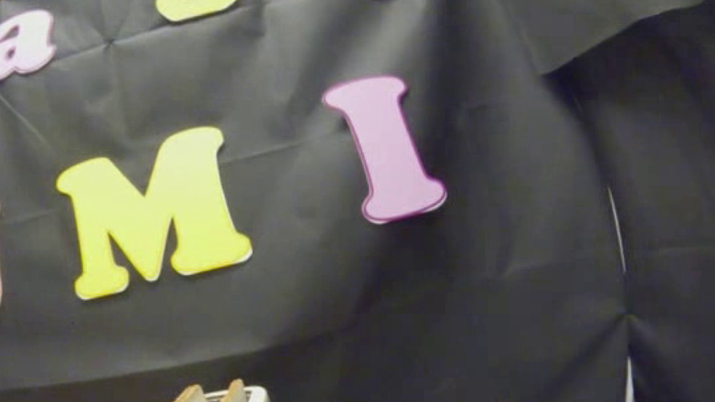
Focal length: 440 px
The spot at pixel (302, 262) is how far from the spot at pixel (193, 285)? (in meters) roughly 0.203 m
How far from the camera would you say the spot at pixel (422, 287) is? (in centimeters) roughly 79.5 cm
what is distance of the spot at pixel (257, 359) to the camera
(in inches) roughly 27.3 in
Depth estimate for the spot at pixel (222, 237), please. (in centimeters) roughly 73.7 cm
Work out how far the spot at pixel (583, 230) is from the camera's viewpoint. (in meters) roughly 0.829 m
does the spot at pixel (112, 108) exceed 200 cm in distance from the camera no
